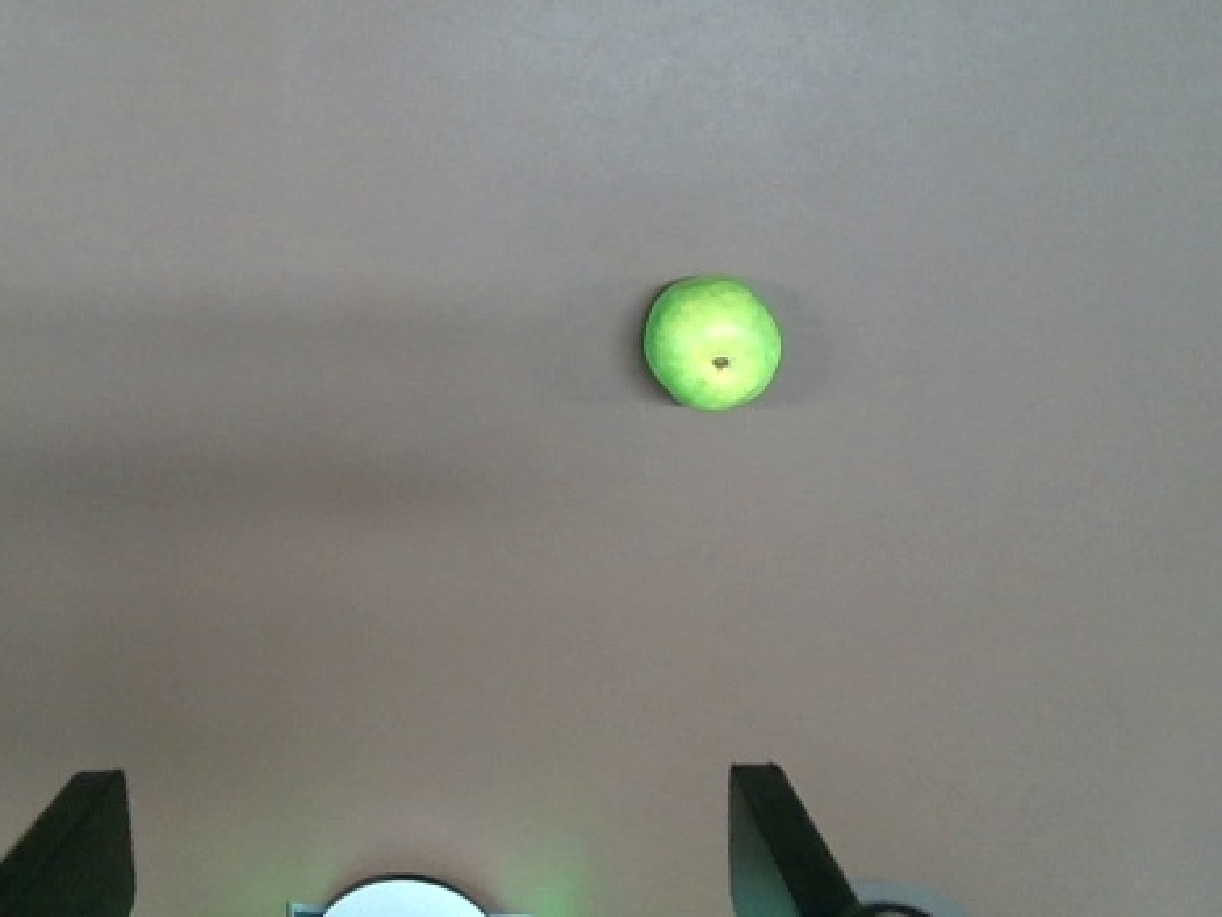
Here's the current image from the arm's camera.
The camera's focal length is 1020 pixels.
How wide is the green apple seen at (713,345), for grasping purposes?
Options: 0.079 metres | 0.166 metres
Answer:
0.079 metres
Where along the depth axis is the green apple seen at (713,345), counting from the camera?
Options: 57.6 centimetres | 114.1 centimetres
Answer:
57.6 centimetres
